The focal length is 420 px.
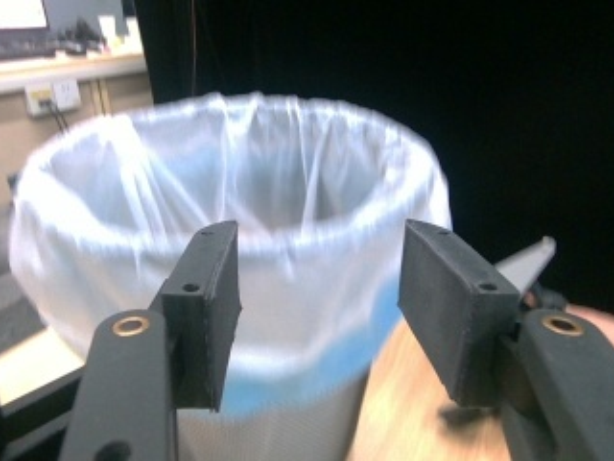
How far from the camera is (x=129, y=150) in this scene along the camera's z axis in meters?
0.30

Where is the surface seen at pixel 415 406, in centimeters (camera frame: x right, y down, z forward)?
(10.7, 17.5, 42.2)

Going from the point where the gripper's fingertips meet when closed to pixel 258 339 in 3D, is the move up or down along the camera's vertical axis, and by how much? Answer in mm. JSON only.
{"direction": "down", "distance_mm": 39}

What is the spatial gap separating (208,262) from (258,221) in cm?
29.6

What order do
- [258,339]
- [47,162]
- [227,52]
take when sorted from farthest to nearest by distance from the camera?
[227,52] > [47,162] > [258,339]

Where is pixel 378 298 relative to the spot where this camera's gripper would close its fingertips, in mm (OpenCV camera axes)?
(33, 26, 92)

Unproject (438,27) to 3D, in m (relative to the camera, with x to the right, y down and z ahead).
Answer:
(0.307, -0.476, 0.997)

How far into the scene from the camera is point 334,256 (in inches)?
6.74

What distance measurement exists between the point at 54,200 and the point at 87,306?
5.3 cm

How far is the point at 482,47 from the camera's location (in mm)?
958

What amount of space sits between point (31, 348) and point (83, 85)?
1225mm

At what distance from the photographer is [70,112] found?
1383 millimetres

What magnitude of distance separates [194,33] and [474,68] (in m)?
0.83

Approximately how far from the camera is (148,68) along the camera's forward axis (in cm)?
126.8

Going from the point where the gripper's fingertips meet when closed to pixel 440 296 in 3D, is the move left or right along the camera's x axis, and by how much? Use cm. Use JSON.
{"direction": "right", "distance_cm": 2.5}

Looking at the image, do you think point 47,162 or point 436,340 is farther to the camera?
point 47,162

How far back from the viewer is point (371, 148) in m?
0.30

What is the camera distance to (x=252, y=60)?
1.42 m

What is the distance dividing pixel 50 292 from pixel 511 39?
1.02 meters

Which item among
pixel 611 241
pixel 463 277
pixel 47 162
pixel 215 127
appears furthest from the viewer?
pixel 611 241

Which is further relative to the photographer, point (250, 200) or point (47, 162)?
point (250, 200)

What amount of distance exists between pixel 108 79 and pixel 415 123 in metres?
1.08

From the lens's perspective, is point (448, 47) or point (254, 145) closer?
point (254, 145)

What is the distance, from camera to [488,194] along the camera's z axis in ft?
3.55

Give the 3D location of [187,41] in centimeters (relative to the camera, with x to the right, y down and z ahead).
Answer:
(-38.1, -60.0, 129.4)

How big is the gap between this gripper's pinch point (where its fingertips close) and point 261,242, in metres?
0.05

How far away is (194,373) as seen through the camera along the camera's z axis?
0.245 feet
